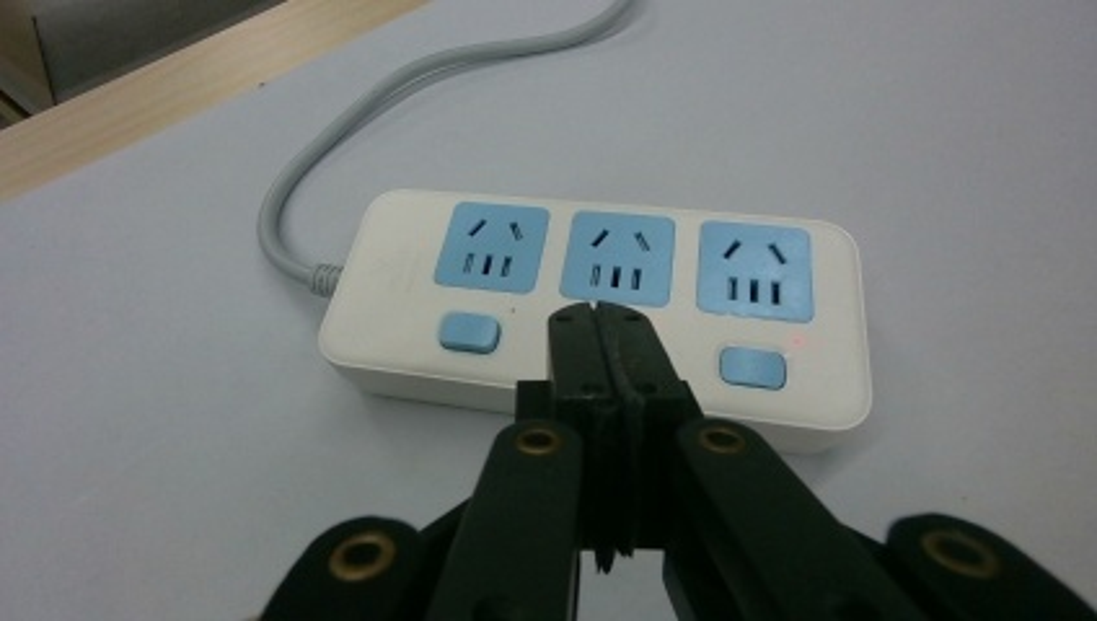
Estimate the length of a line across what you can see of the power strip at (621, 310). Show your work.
Actual size ≈ 16.5 cm
Edges: (342, 273), (865, 344)
Size in pixels = √((865 − 342)² + (344 − 273)²) = 528 px
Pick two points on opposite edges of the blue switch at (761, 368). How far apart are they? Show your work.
Actual size ≈ 1.9 cm
Edges: (719, 363), (786, 372)
Size in pixels = √((786 − 719)² + (372 − 363)²) = 68 px
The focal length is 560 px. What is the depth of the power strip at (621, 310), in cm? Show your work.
Distance = focal length × actual size / size in pixels = 560 × 16.5 / 528 = 17.5 cm
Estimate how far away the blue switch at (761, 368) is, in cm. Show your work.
Distance = focal length × actual size / size in pixels = 560 × 1.9 / 68 = 15.6 cm
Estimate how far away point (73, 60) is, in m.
1.526
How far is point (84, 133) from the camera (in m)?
0.322
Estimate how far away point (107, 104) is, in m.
0.332
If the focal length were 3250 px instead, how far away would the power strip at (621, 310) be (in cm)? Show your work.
Distance = focal length × actual size / size in pixels = 3250 × 16.5 / 528 = 101.6 cm
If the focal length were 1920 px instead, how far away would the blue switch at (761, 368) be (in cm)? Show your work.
Distance = focal length × actual size / size in pixels = 1920 × 1.9 / 68 = 53.6 cm
